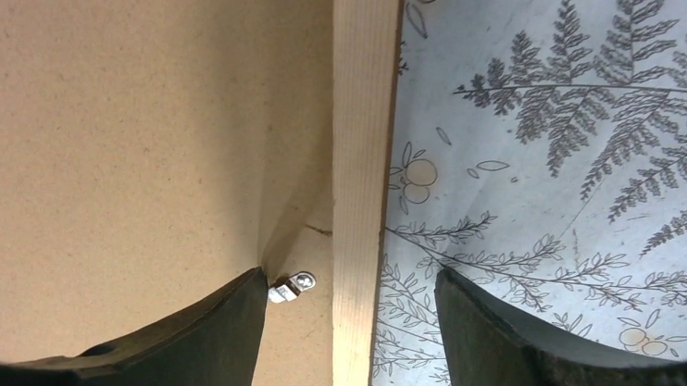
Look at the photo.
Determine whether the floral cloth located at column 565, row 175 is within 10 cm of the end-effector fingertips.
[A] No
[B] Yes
[B]

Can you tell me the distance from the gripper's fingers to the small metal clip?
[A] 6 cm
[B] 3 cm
[B]

